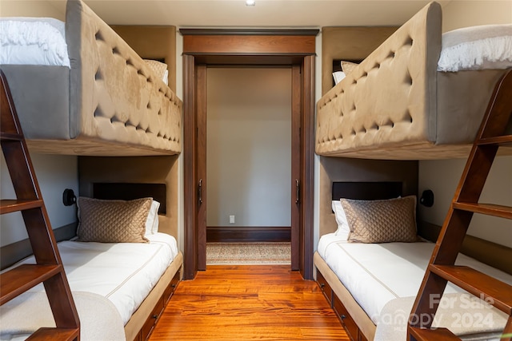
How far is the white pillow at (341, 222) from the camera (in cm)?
237.9
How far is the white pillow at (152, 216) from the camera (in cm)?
239.8
